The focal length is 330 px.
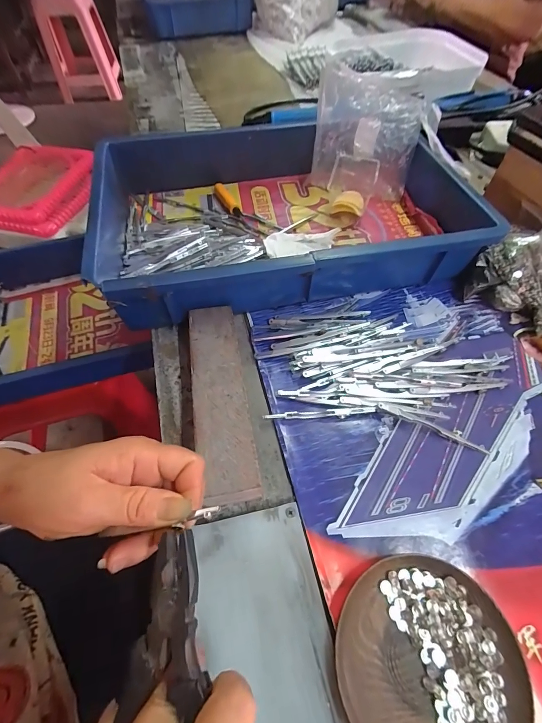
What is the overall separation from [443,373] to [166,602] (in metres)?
0.300

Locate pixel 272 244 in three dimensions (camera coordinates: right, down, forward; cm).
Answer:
(0.2, -13.7, 38.6)

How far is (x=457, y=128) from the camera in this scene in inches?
22.39

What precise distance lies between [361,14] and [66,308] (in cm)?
132.8

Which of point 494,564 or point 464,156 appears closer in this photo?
point 494,564

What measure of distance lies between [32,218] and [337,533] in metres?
1.000

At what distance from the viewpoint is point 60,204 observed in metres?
0.892

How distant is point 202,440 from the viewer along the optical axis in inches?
10.43

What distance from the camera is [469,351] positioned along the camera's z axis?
0.352 metres

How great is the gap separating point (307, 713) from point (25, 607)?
255mm

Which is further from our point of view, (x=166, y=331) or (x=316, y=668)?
(x=166, y=331)

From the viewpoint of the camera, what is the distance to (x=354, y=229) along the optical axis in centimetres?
45.7

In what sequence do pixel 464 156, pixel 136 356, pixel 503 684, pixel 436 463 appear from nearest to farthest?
pixel 503 684
pixel 436 463
pixel 136 356
pixel 464 156

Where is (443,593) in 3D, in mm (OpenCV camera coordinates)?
(119, 161, 228)

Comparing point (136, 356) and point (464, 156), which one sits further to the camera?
point (464, 156)

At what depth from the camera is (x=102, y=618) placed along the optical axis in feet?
1.286

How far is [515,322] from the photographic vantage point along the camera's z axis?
378mm

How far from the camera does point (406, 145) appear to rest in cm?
45.1

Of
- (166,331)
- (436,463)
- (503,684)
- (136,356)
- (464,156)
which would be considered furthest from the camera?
(464,156)

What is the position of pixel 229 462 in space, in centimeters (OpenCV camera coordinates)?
(-3.2, 7.9, 25.6)

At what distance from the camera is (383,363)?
328mm

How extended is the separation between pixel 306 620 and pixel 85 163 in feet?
4.091

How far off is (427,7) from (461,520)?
124.9 centimetres
